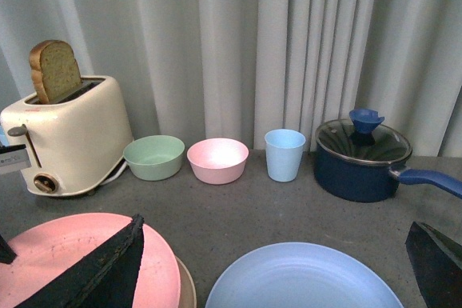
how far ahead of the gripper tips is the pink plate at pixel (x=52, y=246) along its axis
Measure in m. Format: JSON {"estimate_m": 0.212}
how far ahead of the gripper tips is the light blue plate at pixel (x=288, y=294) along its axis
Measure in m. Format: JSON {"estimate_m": 0.179}
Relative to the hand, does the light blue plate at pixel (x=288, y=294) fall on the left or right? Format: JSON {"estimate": "right"}
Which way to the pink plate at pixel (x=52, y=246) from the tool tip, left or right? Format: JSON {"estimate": "left"}
